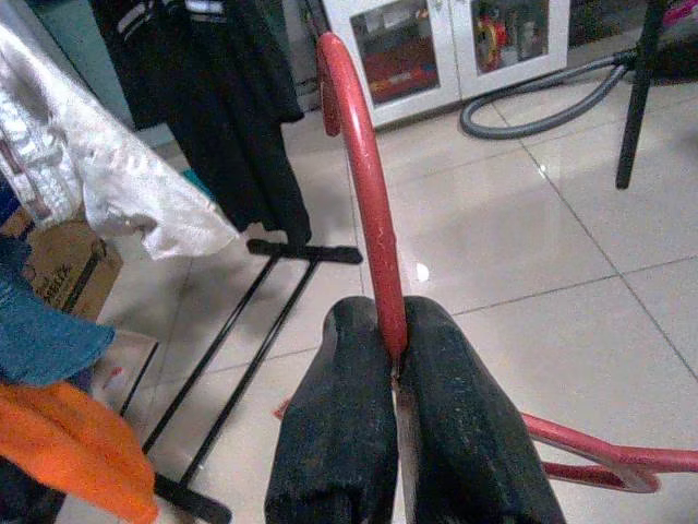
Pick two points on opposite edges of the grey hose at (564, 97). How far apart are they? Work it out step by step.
Real size ≈ 44.4 cm
Edges: (464, 129), (618, 80)
Size in pixels = √((618 - 464)² + (129 - 80)²) = 162 px
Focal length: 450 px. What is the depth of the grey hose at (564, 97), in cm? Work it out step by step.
Distance = focal length · real size / size in pixels = 450 · 44.4 / 162 = 123.3 cm
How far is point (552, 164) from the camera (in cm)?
115.6
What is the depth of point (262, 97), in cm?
82.1
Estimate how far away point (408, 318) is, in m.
0.083
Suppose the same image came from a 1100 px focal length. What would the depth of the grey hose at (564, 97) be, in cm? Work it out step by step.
Distance = focal length · real size / size in pixels = 1100 · 44.4 / 162 = 301.5 cm
